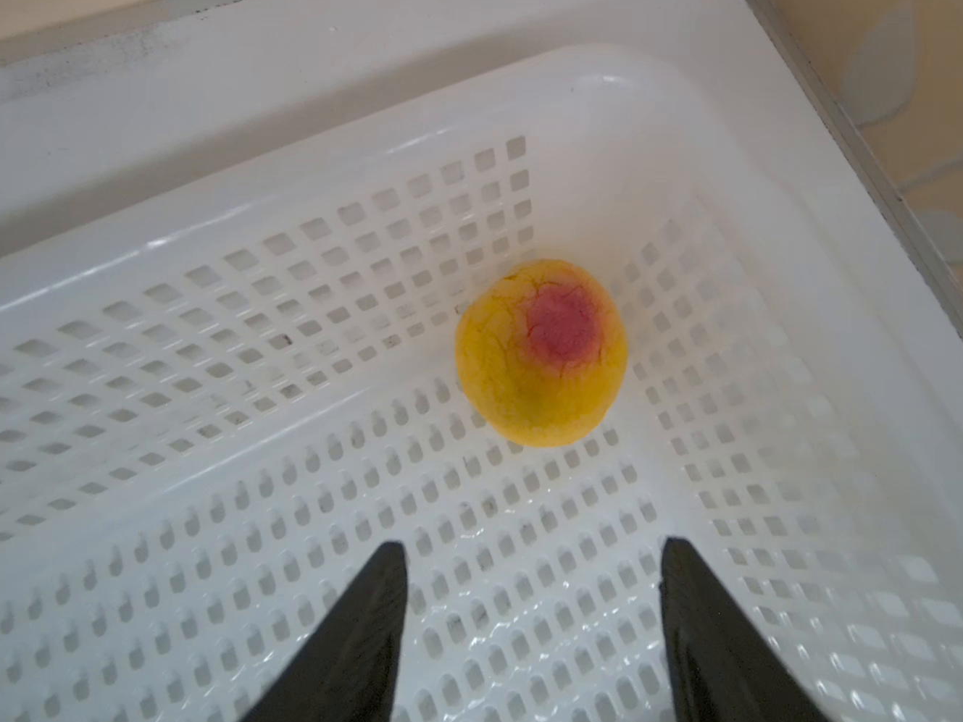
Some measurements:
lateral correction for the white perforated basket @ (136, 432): Left
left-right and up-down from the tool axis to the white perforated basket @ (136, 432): Left 134 mm, then down 27 mm
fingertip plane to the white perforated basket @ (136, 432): 67 mm
